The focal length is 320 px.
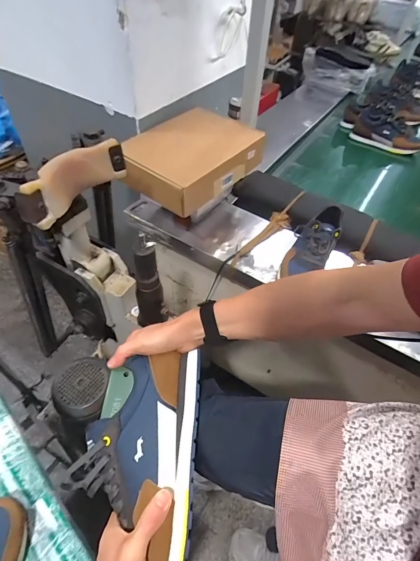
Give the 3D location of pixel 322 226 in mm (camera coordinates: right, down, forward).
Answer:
(288, -139, 808)

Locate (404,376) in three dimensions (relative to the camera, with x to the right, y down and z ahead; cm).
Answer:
(48.0, 23.7, 78.3)

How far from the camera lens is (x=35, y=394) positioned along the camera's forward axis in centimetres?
132.2

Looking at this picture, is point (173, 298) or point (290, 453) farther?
point (173, 298)

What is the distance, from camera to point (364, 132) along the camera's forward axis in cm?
135.8

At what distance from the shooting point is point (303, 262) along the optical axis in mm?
770

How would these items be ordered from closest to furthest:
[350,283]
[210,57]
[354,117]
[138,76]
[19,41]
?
[350,283]
[19,41]
[210,57]
[138,76]
[354,117]

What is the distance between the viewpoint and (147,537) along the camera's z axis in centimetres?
32.1

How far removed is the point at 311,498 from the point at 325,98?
76.57 inches

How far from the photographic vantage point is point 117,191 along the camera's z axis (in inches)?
39.48

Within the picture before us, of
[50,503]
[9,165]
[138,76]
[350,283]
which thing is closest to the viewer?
[350,283]

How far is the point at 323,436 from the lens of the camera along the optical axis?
383 millimetres

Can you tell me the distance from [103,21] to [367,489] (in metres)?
0.96

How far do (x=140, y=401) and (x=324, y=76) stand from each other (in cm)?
190.7

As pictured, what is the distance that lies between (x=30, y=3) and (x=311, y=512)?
3.843 feet

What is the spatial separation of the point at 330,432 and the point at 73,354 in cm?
135.8

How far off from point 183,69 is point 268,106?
603mm

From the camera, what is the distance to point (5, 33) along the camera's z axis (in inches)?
33.97

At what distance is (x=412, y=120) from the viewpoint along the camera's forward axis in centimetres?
143.1

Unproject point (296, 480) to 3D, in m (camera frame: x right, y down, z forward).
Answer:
(0.098, 0.227, 0.360)

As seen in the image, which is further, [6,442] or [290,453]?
[6,442]

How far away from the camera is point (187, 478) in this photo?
36.0cm

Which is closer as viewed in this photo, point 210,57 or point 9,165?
point 210,57
